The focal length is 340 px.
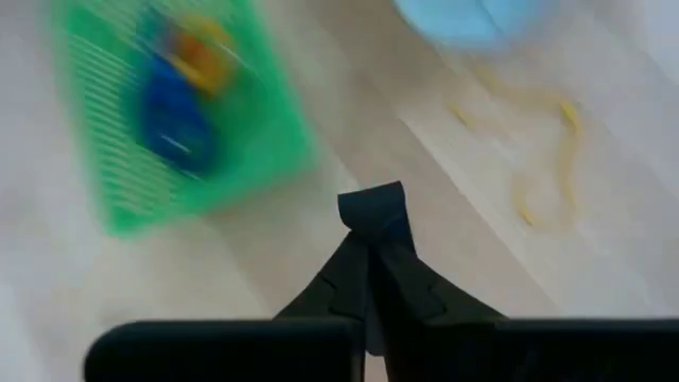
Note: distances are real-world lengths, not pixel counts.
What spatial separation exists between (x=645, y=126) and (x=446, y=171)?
11.9 centimetres

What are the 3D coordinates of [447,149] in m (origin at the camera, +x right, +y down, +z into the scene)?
(0.068, -0.025, 0.215)

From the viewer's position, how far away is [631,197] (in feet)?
0.65

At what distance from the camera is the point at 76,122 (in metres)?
0.25

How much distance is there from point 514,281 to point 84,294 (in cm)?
27.1

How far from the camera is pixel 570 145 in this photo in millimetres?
206

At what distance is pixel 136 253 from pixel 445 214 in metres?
0.20

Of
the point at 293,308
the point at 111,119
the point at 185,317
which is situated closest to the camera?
the point at 293,308

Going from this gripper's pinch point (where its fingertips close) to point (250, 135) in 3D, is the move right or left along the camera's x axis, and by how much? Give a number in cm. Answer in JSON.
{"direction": "left", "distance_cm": 6.8}

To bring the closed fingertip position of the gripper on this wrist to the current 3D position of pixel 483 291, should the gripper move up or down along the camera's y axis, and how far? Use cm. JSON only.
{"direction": "down", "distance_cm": 4.1}

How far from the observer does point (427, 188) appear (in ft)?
0.70

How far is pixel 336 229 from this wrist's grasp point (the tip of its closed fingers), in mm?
106

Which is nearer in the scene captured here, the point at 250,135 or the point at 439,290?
the point at 439,290

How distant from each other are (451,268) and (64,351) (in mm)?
252

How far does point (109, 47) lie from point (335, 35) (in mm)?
163

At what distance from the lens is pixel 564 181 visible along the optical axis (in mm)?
203

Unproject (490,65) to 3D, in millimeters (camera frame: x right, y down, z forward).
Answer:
(97, -79, 219)

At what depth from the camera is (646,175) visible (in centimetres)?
19.8

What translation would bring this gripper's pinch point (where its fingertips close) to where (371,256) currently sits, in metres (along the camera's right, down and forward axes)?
(-0.002, -0.001, -0.020)

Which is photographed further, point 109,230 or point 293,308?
point 109,230

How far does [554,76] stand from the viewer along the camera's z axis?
21.3 cm

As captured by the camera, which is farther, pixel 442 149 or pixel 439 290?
pixel 442 149

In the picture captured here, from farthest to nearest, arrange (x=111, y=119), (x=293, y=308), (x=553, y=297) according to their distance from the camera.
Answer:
(x=111, y=119) > (x=553, y=297) > (x=293, y=308)

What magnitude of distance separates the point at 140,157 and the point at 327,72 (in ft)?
0.45

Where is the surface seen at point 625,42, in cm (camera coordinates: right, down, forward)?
(17.7, -9.0, 21.1)

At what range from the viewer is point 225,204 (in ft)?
0.74

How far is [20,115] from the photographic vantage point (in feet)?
0.83
